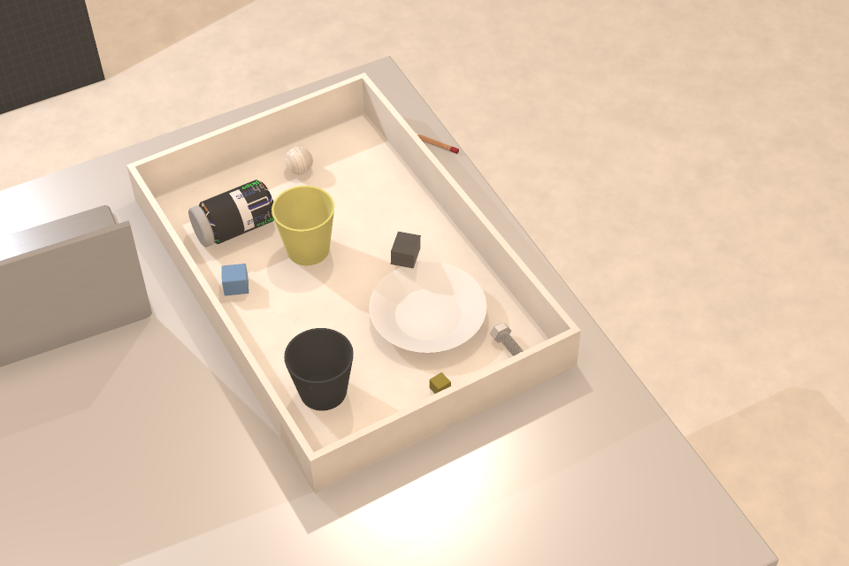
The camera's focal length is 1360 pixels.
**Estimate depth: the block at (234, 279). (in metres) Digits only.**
1.92

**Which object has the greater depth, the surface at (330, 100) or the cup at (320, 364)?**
surface at (330, 100)

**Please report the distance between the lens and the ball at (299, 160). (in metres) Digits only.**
2.06

